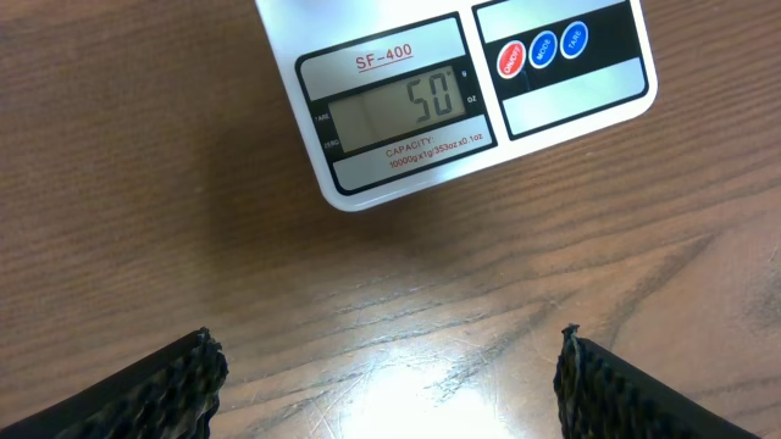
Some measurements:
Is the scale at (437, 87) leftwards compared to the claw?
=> no
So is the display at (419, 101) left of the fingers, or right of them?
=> Right, judging by the image.
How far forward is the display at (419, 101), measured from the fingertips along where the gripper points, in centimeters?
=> The display at (419, 101): 8.8 cm.
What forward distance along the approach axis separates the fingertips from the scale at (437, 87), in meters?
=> The scale at (437, 87) is 0.091 m ahead.
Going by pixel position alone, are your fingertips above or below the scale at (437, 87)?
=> In the photo, the fingertips are below the scale at (437, 87).
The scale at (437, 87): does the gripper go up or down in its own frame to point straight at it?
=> Move the gripper up.
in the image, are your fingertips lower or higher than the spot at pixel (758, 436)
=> In the image, the fingertips appear higher than the spot at pixel (758, 436).
